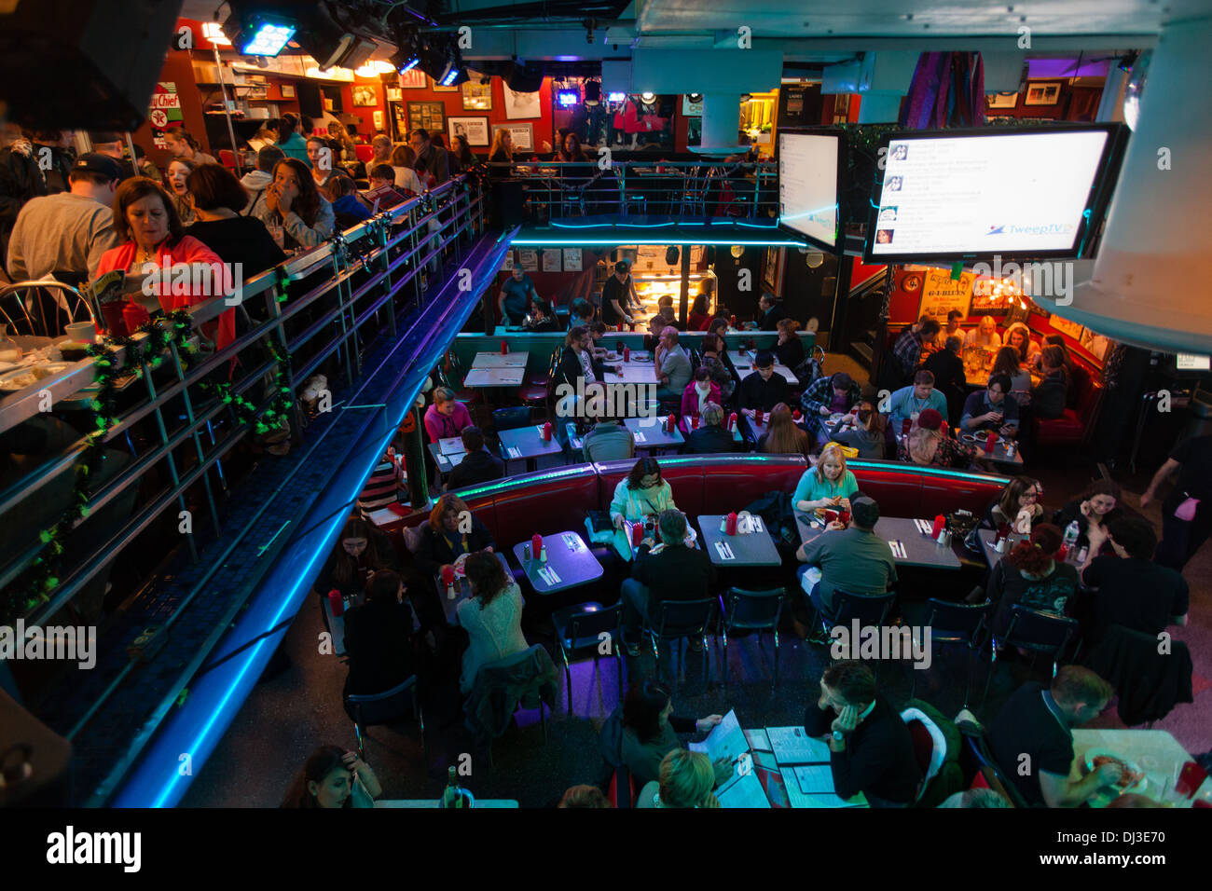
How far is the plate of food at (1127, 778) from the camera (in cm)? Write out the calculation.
Edges: (1093, 755), (1143, 791)
Actual size ≈ 29.8 cm
Apparent size = √((1143 − 1093)² + (791 − 755)²) = 62 px
Focal length ≈ 640 px
Depth = focal length × actual size / apparent size = 640 × 29.8 / 62 = 307.6 cm
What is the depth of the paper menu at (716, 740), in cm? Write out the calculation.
Edges: (691, 749), (735, 713)
Actual size ≈ 31.1 cm
Apparent size = √((735 − 691)² + (749 − 713)²) = 57 px
Depth = focal length × actual size / apparent size = 640 × 31.1 / 57 = 349.2 cm
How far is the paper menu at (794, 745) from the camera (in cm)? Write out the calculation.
Edges: (771, 748), (827, 745)
Actual size ≈ 30.4 cm
Apparent size = √((827 − 771)² + (748 − 745)²) = 56 px
Depth = focal length × actual size / apparent size = 640 × 30.4 / 56 = 347.4 cm
